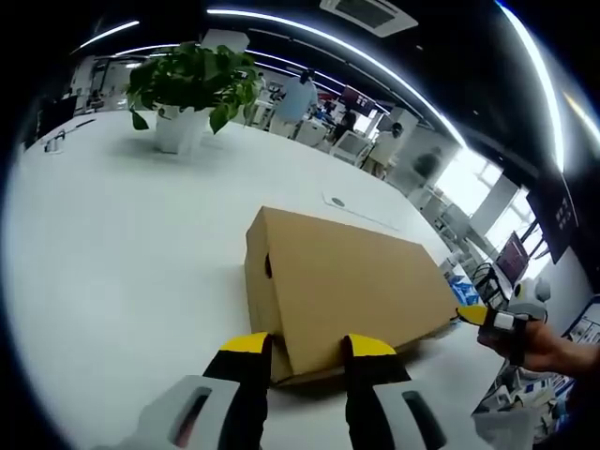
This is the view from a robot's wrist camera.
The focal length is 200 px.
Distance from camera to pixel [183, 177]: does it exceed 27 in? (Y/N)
N.
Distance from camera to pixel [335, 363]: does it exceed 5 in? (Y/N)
N.
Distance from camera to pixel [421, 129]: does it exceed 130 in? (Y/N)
Y.
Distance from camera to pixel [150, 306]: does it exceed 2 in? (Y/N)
Y.
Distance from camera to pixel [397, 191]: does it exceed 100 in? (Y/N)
N.
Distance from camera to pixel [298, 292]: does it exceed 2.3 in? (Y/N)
Y.
